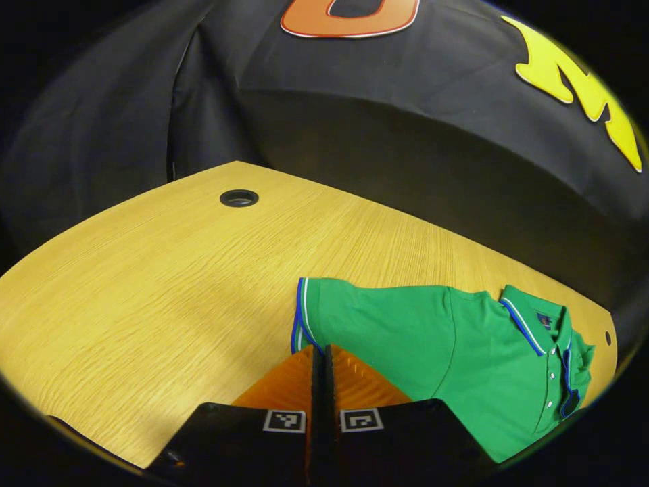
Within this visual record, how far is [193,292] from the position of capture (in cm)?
14.0

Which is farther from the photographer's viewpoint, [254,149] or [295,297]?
[254,149]

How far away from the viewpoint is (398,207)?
0.307 m

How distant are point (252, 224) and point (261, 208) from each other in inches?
1.54

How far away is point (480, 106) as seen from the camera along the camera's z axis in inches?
6.47

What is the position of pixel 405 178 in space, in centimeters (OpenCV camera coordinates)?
(11.3, -10.4, 27.5)

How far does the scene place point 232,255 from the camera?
0.182m

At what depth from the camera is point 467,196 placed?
0.245 m

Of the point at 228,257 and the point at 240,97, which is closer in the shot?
the point at 228,257

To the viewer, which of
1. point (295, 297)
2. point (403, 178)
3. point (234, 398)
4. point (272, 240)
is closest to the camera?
point (234, 398)

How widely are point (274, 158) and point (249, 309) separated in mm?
307

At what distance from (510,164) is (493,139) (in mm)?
44

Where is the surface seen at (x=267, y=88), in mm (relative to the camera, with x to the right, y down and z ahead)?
(-102, -295, 267)

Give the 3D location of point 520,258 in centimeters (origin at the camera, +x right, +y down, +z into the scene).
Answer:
(32.2, 2.8, 24.9)

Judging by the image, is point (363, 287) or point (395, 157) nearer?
point (363, 287)

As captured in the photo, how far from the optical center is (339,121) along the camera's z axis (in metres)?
0.265

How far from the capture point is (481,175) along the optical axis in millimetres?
218

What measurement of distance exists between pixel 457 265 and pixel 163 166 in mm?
650

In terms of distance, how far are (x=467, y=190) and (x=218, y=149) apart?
0.470m

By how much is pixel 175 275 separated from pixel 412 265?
0.743ft

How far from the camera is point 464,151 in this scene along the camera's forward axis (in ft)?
0.699

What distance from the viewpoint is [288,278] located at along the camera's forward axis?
173mm

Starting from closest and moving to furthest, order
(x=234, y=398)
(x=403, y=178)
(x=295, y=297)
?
(x=234, y=398) → (x=295, y=297) → (x=403, y=178)
